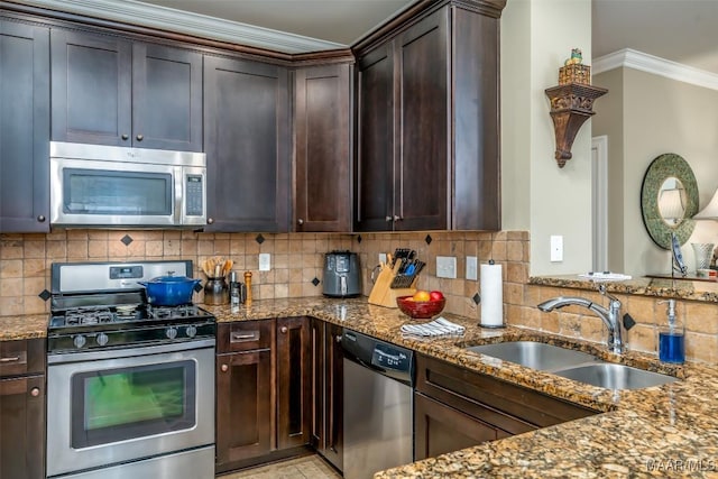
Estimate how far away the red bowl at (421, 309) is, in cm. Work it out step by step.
Endpoints: (397, 306), (444, 308)
True span ≈ 22.9 cm
Span in the image = sqrt((444 - 397)^2 + (308 - 306)^2) = 47 px
Focal length ≈ 520 px
Depth = focal length * true span / span in the image = 520 * 22.9 / 47 = 253.4 cm
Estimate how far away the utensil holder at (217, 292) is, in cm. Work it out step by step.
Endpoints: (216, 277), (216, 305)
True span ≈ 16.6 cm
Span in the image = 305 - 277 = 28 px
Depth = focal length * true span / span in the image = 520 * 16.6 / 28 = 308.3 cm
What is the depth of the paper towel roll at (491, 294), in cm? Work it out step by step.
Endpoints: (492, 260), (491, 328)
True span ≈ 30.5 cm
Span in the image = sqrt((492 - 491)^2 + (328 - 260)^2) = 68 px
Depth = focal length * true span / span in the image = 520 * 30.5 / 68 = 233.2 cm
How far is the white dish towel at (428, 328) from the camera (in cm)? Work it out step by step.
Endpoints: (400, 330), (463, 326)
True span ≈ 27.7 cm
Span in the image = sqrt((463 - 400)^2 + (330 - 326)^2) = 63 px
Depth = focal length * true span / span in the image = 520 * 27.7 / 63 = 228.6 cm
